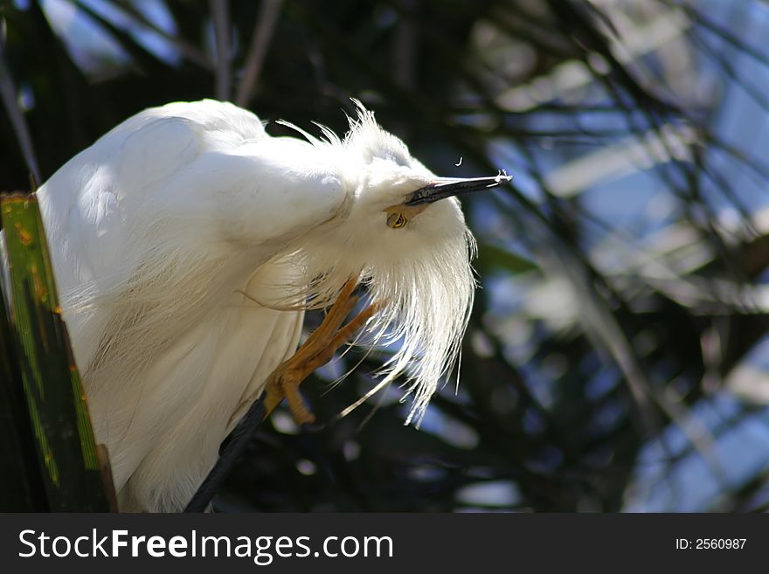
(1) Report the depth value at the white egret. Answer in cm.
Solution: Roughly 90.4 cm.
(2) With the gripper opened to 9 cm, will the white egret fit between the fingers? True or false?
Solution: False.
